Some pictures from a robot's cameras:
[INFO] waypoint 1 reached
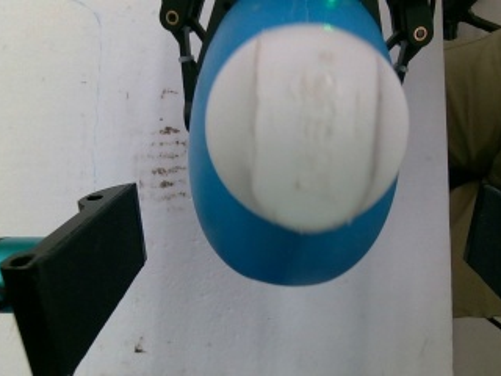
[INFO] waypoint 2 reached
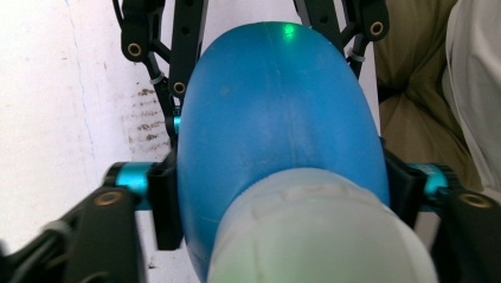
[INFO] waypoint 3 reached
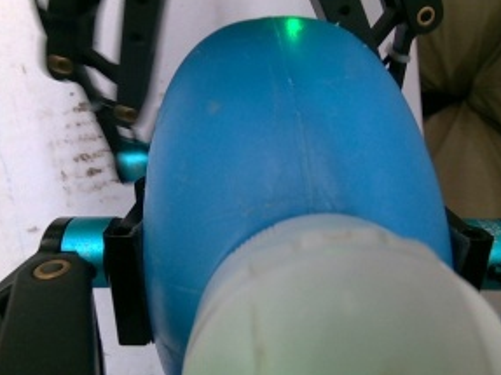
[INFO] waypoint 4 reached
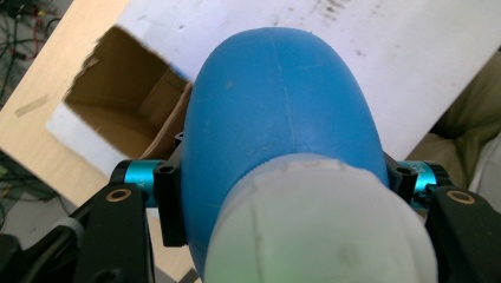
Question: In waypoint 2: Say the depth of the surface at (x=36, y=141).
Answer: 25.5 cm

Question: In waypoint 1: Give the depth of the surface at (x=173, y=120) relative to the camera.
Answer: 29.3 cm

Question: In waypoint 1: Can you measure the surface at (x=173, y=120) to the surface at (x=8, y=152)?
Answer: 14.0 cm

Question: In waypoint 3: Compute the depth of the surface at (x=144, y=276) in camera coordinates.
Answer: 9.4 cm

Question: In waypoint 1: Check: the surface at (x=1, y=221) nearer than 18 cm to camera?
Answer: No

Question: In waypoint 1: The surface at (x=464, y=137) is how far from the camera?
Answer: 42.5 cm

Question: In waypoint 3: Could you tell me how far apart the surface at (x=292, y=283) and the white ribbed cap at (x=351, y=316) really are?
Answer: 1.0 cm

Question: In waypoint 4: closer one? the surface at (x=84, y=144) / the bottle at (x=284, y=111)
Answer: The bottle at (x=284, y=111)

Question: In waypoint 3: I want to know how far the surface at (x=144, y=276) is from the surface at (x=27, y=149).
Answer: 21.8 cm

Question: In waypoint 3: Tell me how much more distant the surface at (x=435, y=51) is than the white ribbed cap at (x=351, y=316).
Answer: 36.2 cm

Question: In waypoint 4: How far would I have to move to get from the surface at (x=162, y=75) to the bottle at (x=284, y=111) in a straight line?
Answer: 37.9 cm

